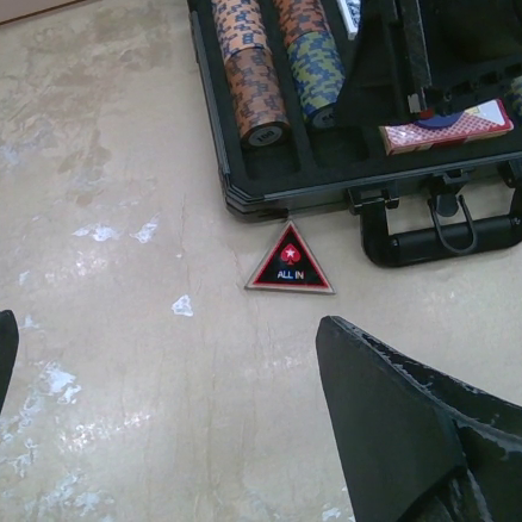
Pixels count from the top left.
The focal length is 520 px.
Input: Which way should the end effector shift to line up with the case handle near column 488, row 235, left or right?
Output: right
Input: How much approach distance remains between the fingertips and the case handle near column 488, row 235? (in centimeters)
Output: 18.0
